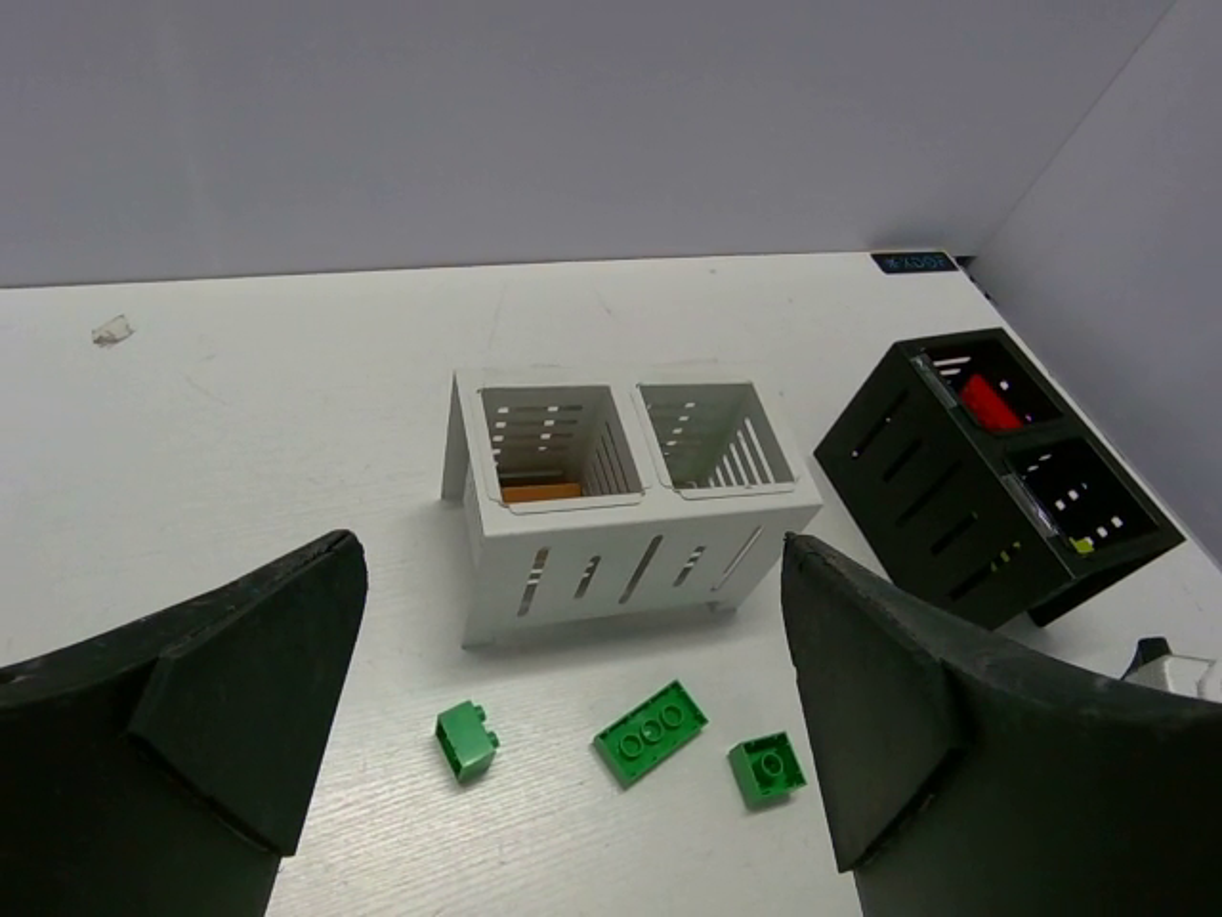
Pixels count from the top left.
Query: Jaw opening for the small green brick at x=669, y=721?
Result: roughly 0.032 m
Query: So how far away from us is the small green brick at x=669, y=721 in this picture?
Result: roughly 0.447 m
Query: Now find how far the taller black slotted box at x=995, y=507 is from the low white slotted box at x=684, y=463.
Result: roughly 0.195 m
